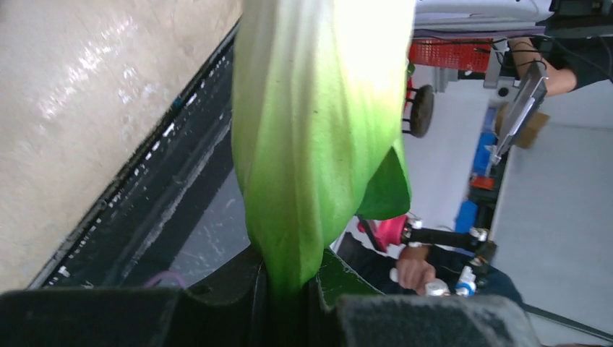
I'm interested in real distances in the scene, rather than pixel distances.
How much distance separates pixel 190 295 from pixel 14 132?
30.2cm

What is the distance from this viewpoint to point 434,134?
2.409m

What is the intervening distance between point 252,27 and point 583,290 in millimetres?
2742

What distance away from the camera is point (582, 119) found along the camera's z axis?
2.365 metres

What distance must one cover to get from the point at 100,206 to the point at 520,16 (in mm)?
522

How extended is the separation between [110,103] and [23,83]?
64mm

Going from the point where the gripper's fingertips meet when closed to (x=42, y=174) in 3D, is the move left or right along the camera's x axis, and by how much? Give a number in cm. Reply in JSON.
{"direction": "left", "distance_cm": 21.9}

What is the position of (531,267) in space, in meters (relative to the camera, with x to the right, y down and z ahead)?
(1.509, 0.630, 2.107)

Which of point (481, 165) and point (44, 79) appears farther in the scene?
point (481, 165)

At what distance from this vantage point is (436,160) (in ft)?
7.653

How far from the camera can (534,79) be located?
0.614m

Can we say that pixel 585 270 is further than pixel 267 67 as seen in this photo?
Yes

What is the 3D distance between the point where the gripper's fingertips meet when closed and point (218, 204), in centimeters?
30.9

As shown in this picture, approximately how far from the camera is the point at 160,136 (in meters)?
0.343

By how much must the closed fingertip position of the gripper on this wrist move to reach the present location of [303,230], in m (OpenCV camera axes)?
(0.005, -0.009, -0.063)

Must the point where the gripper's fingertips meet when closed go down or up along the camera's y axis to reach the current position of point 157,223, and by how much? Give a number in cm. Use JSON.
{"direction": "down", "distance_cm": 3.2}

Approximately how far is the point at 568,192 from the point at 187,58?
277.7 centimetres

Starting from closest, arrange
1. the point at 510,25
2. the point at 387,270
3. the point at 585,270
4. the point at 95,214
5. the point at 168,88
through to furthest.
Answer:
the point at 95,214 → the point at 168,88 → the point at 510,25 → the point at 387,270 → the point at 585,270

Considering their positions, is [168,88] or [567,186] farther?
[567,186]

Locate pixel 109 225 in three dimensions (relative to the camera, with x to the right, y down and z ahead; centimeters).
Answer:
(-20.4, 5.1, 31.3)

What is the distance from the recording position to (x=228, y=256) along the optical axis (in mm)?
470

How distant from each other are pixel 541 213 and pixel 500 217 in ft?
0.908

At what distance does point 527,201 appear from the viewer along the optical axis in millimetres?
2272

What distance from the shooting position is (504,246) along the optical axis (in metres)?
2.181

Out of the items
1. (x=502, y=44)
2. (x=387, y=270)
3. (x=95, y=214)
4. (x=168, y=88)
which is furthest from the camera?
(x=387, y=270)

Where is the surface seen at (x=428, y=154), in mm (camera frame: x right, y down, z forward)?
(893, -155, 2361)

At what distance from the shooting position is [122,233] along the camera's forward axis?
325 mm
